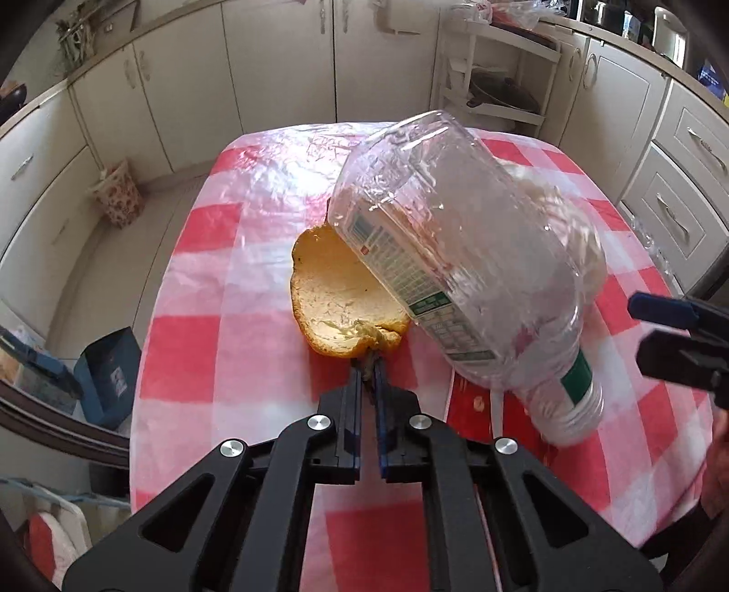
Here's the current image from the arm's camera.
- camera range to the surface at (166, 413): 0.12 meters
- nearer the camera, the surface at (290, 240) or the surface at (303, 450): the surface at (303, 450)
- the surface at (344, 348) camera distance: 0.12 meters
